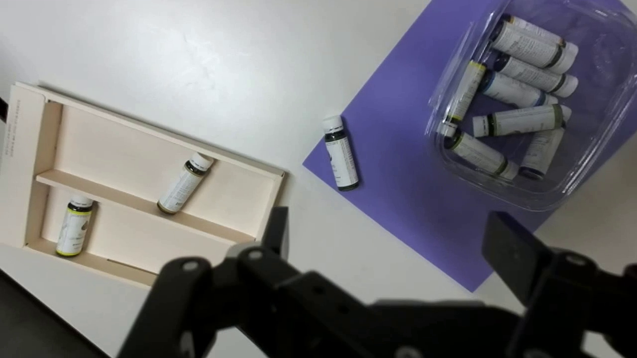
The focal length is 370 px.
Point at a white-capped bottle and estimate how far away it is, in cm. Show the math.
Position in the image: (337, 142)
Opposite edges: (331, 117), (349, 190)
Apparent size = sqrt((349 - 331)**2 + (190 - 117)**2) = 75 px
True size ~ 7.9 cm
Depth = focal length * true size / apparent size = 370 * 7.9 / 75 = 39.0 cm
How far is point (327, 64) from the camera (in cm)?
38.1
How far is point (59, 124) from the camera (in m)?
0.397
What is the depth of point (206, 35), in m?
0.376
